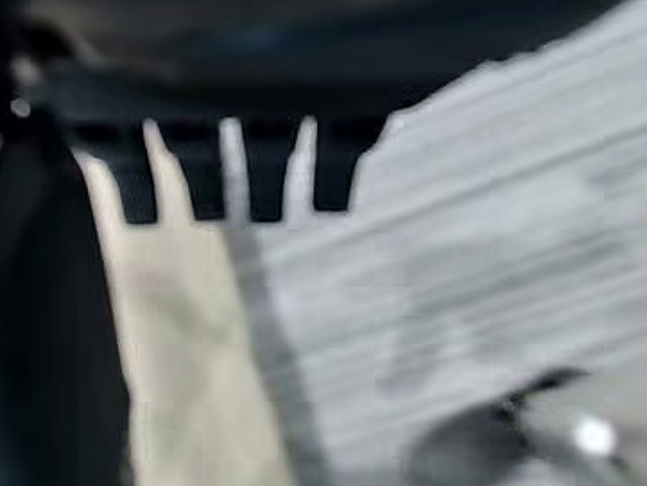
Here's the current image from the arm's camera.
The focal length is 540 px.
Prompt: What is the distance between the camera and the spot at x=483, y=103?
Response: 71.5 cm

Prompt: What is the distance between the camera and the spot at x=509, y=164?
Response: 68.5 cm

Prompt: What is the distance between the camera and the spot at x=47, y=275?
Response: 7.2 cm

